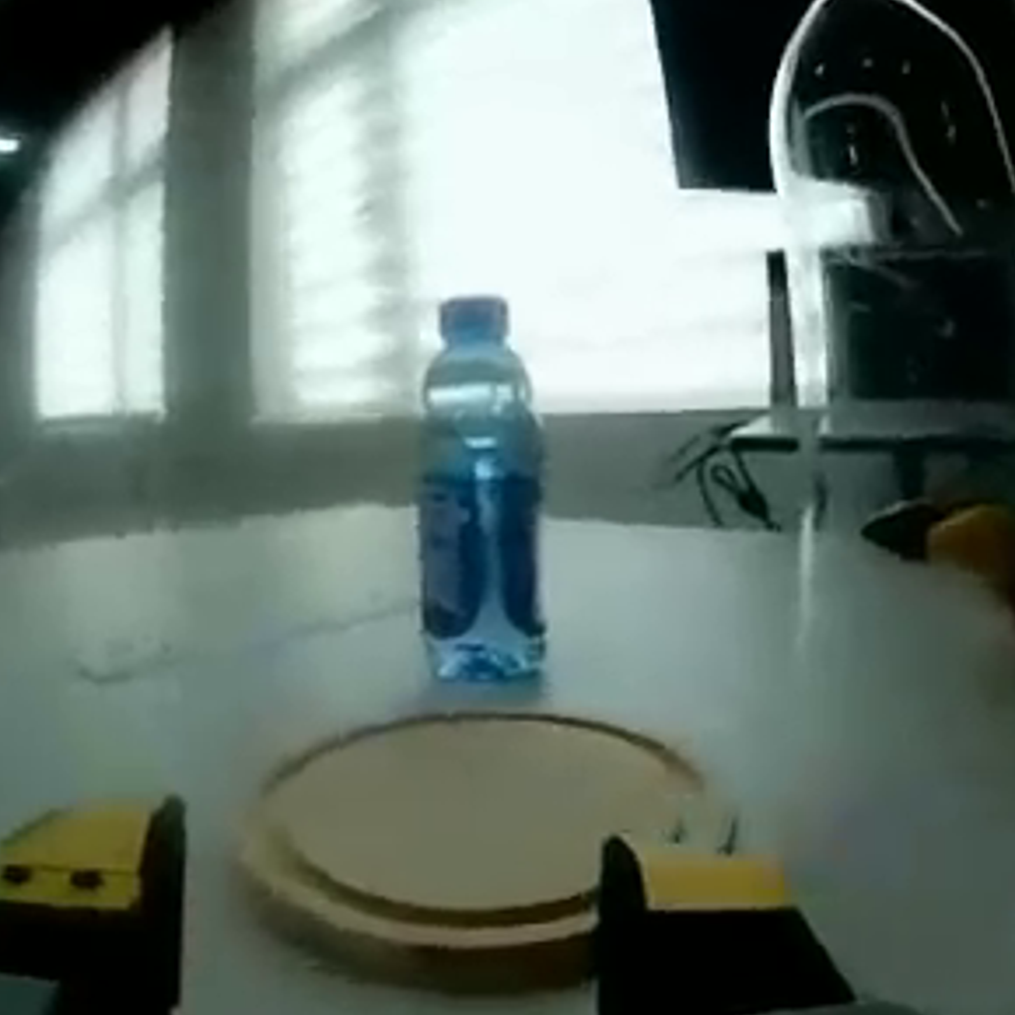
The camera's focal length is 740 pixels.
Operator: To end up at the dark monitor, does the blue Mizone bottle have to move farther from the camera or closer to it?
Robot: farther
Operator: Hey, quick question: would the blue Mizone bottle be too wide for the gripper if the fingers open to 0.03 m? Answer yes or no.
Robot: yes
Operator: left or right: which way does the dark monitor go to reach the blue Mizone bottle?
Robot: left
Operator: In the image, is the blue Mizone bottle up or down from the dark monitor?
Robot: down
